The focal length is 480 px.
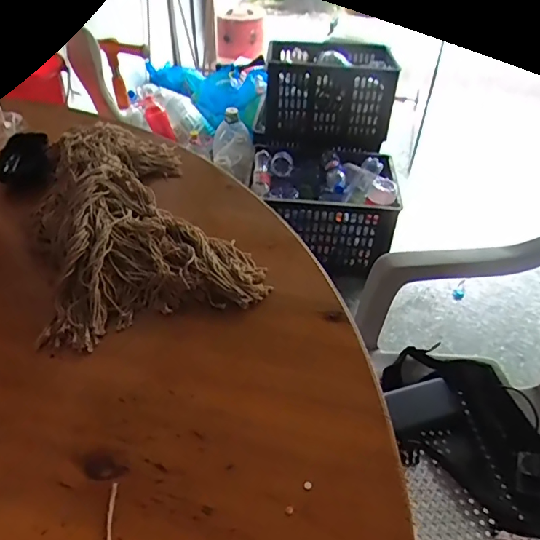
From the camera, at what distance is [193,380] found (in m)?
0.42

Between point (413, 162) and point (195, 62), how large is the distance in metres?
1.20

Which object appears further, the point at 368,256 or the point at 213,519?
the point at 368,256

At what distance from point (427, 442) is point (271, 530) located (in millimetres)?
521

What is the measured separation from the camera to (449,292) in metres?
1.57

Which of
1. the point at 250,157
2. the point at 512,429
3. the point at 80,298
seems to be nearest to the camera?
the point at 80,298

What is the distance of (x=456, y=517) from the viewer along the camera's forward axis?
0.70m

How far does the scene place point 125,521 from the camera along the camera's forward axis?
331mm

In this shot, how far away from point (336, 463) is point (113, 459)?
6.62 inches

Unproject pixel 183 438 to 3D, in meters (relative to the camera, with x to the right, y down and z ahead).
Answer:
(-0.069, 0.133, 0.380)

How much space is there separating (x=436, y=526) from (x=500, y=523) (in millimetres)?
109

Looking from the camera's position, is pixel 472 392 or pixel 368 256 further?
pixel 368 256

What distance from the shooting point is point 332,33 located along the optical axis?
2.05 metres

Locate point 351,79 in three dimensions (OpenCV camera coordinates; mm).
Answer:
(247, -574, 1453)

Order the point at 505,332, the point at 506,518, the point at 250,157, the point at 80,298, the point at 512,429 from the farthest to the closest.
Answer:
the point at 250,157 → the point at 505,332 → the point at 512,429 → the point at 506,518 → the point at 80,298

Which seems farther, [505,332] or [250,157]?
[250,157]

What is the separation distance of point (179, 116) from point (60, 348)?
1.70 metres

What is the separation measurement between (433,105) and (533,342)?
0.83m

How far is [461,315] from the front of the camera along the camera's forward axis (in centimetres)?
153.5

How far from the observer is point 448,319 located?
1.52 metres

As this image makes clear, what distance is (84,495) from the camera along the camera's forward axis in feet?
1.13

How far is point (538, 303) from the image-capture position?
5.265 ft

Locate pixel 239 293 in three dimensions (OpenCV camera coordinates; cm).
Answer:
(-3.0, 2.4, 48.4)
